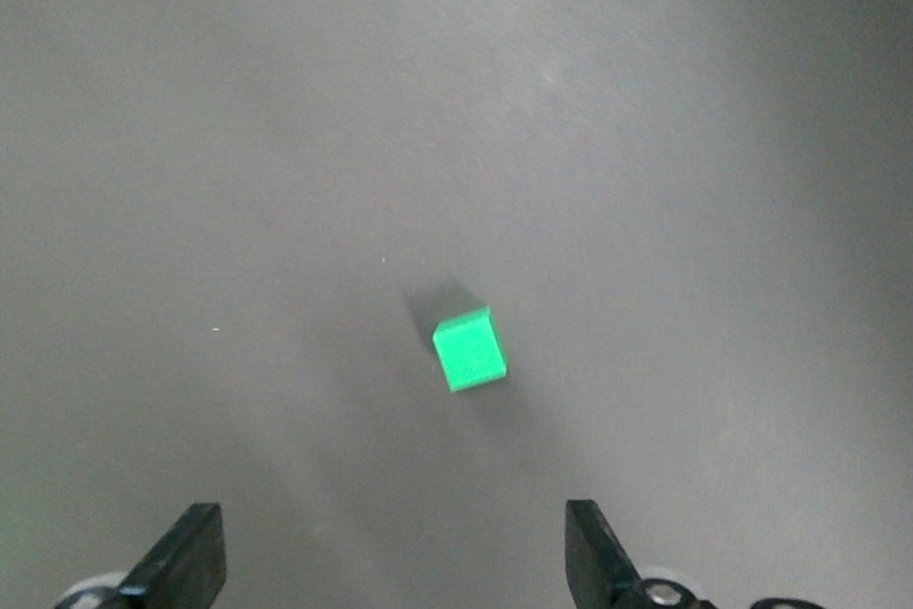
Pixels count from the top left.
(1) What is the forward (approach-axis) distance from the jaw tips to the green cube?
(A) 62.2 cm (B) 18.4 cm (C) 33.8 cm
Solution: B
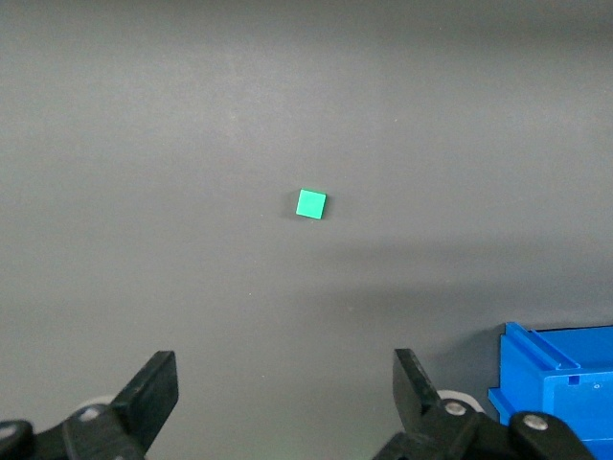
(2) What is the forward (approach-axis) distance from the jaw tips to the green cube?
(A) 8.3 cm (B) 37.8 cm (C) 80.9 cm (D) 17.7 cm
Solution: B
